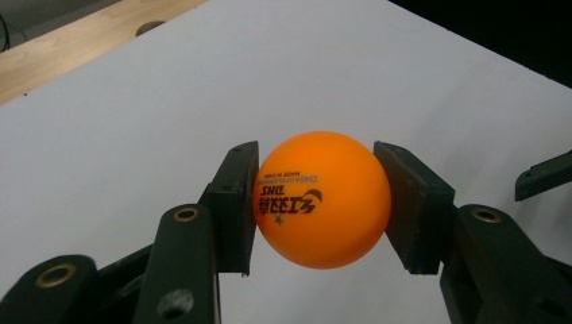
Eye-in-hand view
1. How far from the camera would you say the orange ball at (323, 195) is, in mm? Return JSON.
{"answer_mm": 79}
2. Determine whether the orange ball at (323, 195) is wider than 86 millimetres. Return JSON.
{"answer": false}
